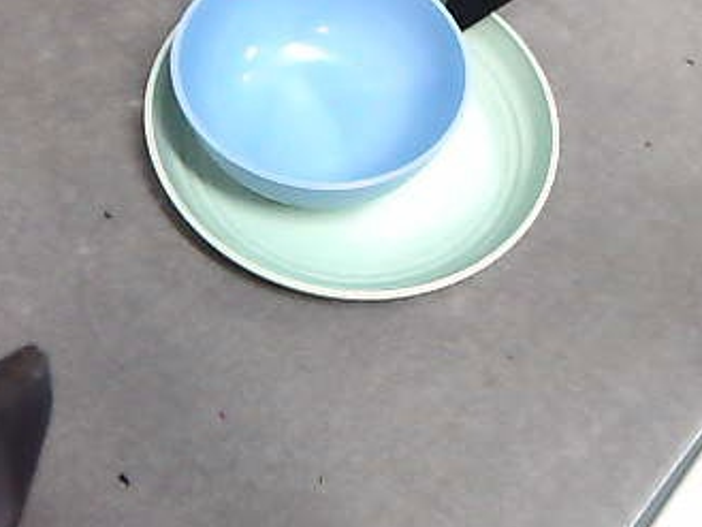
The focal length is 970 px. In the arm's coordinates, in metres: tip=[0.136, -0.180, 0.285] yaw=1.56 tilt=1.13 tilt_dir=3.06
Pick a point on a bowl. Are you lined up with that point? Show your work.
Bowl: pixel (321, 69)
Spot straight below the gripper: below the image
Offset right in the image ≈ -0.013 m
Offset up in the image ≈ 0.315 m
Image right, in the arm's axes = (cos(yaw), sin(yaw)) = (cos(1.56), sin(1.56)) = (0.011, 1.000)
Image up, in the arm's axes = (-sin(yaw), cos(yaw)) = (-1.000, 0.011)
Move = offset right × image right + offset up × image up = -0.013 × (0.011, 1.000) + 0.315 × (-1.000, 0.011) = (-0.315, -0.010) m
Goal = tip + move = (0.136, -0.180) + (-0.315, -0.010) = (-0.179, -0.190) m
Distance to move = √((-0.315)² + (-0.010)²) = 0.315 m
Lined up (within 0.02 m)? 0.315 ≥ 0.02, so no
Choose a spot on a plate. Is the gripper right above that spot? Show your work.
Plate: pixel (461, 199)
Spot straight below the gripper: below the image
Offset right in the image ≈ 0.062 m
Offset up in the image ≈ 0.247 m
Image right, in the arm's axes = (cos(yaw), sin(yaw)) = (cos(1.56), sin(1.56)) = (0.011, 1.000)
Image up, in the arm's axes = (-sin(yaw), cos(yaw)) = (-1.000, 0.011)
Move = offset right × image right + offset up × image up = 0.062 × (0.011, 1.000) + 0.247 × (-1.000, 0.011) = (-0.246, 0.065) m
Goal = tip + move = (0.136, -0.180) + (-0.246, 0.065) = (-0.110, -0.115) m
Distance to move = √((-0.246)² + 0.065²) = 0.254 m
Lined up (within 0.02 m)? 0.254 ≥ 0.02, so no
